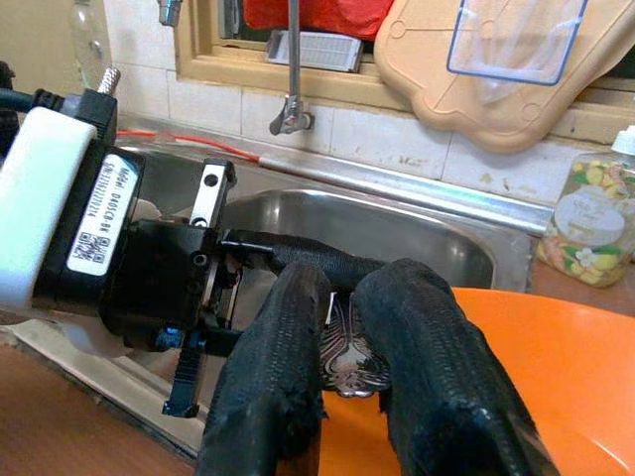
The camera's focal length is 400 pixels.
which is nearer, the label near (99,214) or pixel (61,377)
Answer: the label near (99,214)
